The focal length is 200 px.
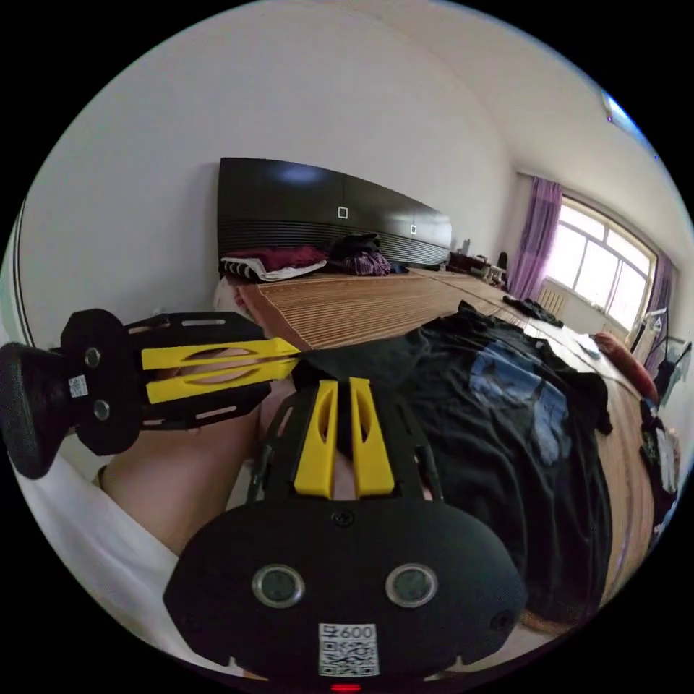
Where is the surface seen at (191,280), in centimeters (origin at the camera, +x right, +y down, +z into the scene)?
(-87.3, -42.7, 93.0)

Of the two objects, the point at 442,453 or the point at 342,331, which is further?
the point at 342,331

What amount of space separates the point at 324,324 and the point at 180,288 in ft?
3.461

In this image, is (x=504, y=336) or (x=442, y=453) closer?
(x=442, y=453)

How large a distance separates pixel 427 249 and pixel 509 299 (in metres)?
1.018

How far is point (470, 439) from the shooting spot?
22.6 centimetres

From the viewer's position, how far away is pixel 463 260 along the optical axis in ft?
6.805

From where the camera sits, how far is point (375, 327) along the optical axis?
48.5 cm

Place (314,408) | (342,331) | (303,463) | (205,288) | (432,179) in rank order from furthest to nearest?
(432,179) > (205,288) > (342,331) > (314,408) > (303,463)

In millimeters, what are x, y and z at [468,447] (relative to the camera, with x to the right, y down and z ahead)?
(157, 116, 216)

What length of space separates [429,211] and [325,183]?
1142 millimetres

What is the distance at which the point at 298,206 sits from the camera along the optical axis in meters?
0.963

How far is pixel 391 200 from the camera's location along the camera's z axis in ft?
4.234

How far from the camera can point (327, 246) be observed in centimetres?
103.3

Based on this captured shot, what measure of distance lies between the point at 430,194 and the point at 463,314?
1.711 meters

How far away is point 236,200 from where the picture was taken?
76.9 cm

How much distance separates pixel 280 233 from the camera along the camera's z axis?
0.985m

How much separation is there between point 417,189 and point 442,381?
188.2 cm

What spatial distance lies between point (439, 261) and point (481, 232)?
4.620ft

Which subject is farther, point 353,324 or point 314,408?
point 353,324

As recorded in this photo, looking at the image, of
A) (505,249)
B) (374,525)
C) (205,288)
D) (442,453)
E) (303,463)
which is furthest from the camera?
(505,249)

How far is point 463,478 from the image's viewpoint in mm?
185

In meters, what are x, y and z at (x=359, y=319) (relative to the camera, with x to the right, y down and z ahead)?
(0.039, -0.088, 0.508)
